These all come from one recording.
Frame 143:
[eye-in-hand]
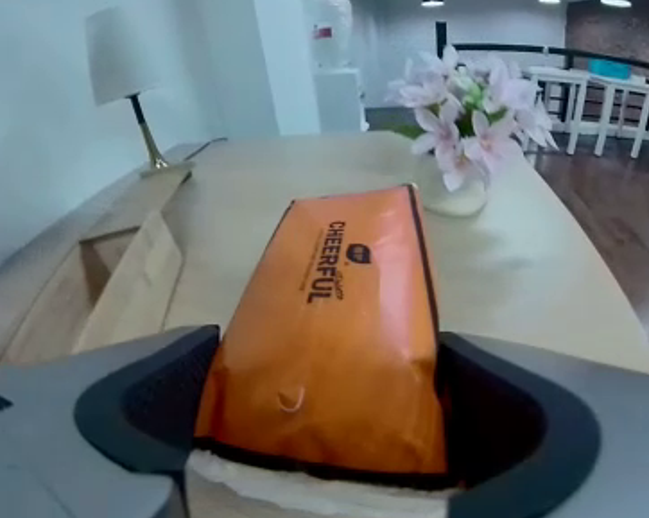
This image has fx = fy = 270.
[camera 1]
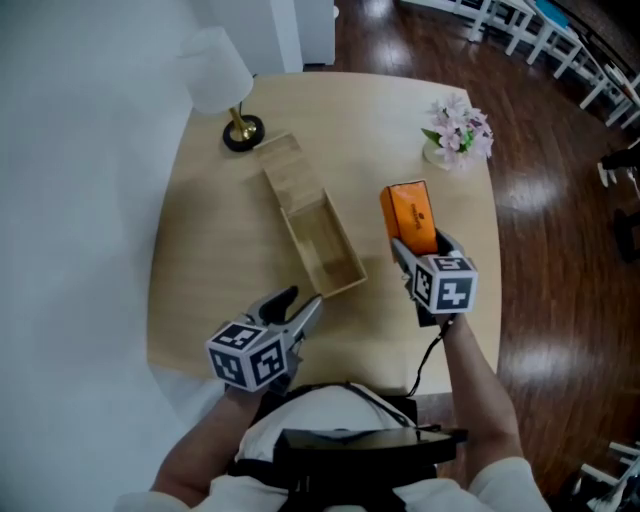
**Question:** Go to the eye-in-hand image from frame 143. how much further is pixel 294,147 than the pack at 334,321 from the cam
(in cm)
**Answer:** Close to 49.5 cm.

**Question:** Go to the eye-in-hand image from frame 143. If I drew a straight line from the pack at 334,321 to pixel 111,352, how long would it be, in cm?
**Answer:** That's roughly 7.8 cm.

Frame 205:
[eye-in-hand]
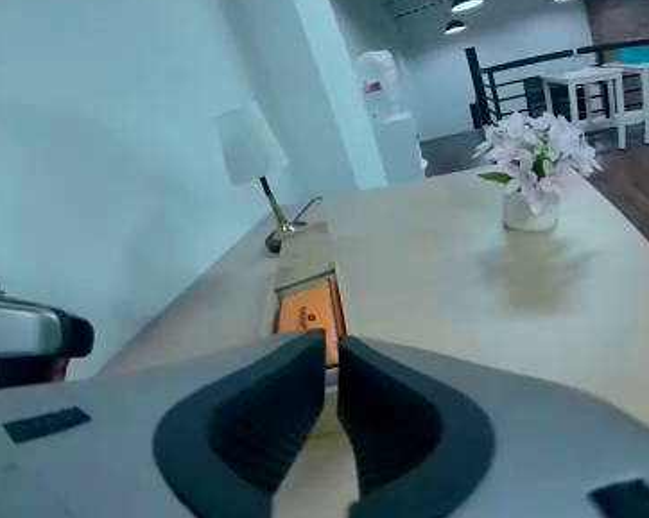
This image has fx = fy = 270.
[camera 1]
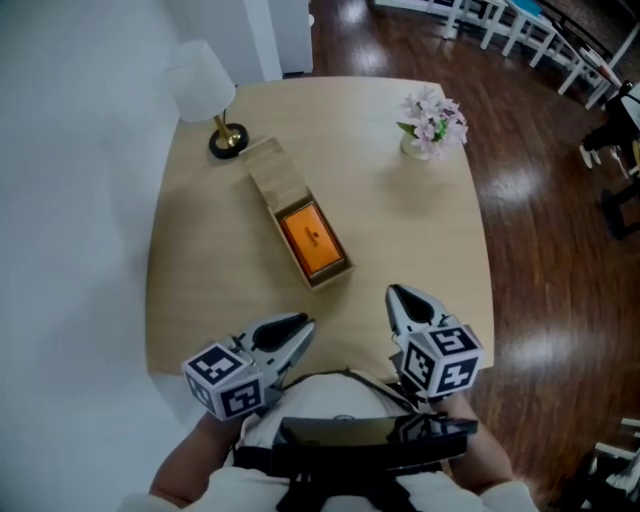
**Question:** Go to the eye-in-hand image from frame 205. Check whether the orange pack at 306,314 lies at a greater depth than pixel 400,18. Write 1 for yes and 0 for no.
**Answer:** 0

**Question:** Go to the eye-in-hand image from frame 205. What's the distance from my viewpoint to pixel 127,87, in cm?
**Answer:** The depth is 53.9 cm.

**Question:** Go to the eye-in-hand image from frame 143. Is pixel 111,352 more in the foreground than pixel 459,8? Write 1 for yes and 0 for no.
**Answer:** 1

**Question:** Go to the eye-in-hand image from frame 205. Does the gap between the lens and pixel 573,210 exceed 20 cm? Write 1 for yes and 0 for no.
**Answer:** 1

